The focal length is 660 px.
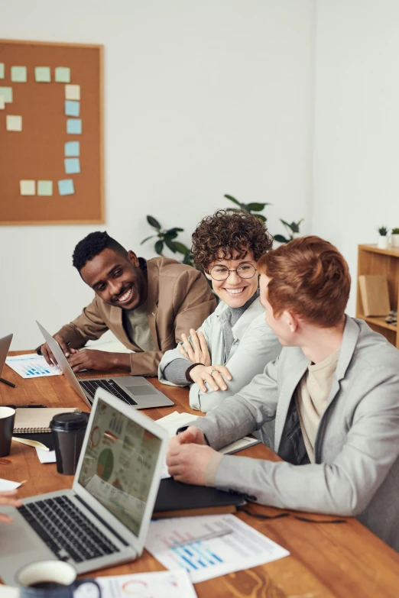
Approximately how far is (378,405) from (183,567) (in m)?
0.50

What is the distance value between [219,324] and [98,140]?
101 inches

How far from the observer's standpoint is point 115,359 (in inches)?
93.1

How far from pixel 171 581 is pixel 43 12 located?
396 centimetres

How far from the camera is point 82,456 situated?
1.28 m

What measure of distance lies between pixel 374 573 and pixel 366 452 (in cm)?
24

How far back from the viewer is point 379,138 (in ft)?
13.0

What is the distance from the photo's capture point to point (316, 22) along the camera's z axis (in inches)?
183

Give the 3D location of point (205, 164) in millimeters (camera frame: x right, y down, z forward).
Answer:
(45, -930, 4590)

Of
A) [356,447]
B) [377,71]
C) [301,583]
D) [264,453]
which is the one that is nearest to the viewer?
[301,583]

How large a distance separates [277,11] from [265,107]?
0.65 metres

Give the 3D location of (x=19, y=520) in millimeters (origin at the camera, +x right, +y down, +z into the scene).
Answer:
(-319, 393, 1178)

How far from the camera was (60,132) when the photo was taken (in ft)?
14.1

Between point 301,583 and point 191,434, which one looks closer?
point 301,583

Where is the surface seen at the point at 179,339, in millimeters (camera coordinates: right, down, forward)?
(-77, 153, 2508)

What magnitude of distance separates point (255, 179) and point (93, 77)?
4.27 ft

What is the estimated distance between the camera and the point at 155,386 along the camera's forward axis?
85.5 inches

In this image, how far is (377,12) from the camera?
12.9 feet

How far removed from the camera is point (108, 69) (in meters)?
4.33

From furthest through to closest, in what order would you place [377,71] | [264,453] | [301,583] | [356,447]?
[377,71] > [264,453] > [356,447] > [301,583]

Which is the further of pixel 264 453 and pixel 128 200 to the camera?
pixel 128 200

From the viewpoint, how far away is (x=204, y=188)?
4605 mm
